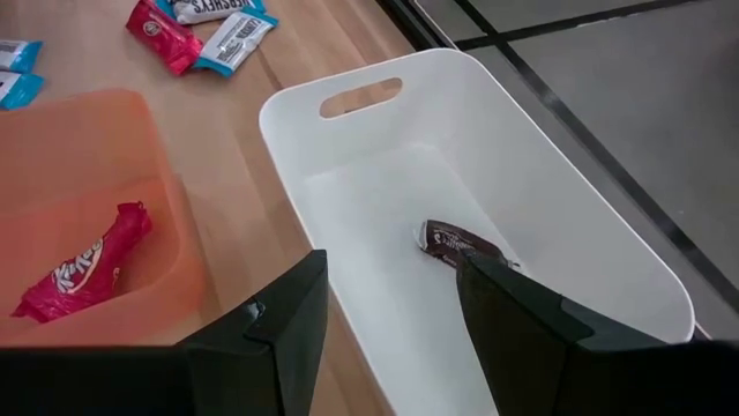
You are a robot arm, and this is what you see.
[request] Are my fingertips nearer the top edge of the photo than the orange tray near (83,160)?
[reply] No.
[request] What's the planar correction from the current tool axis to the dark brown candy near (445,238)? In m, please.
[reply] The sideways and vertical offset from the gripper's axis to the dark brown candy near (445,238) is 0.036 metres to the right and 0.045 metres down.
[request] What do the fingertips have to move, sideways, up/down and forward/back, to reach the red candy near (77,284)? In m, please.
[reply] You'd move 0.162 metres to the left, 0.051 metres down and 0.070 metres forward.
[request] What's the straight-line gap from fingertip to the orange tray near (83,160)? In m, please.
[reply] Around 0.225 metres, I'd say.
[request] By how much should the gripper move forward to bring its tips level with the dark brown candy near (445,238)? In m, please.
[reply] Around 0.113 metres forward.
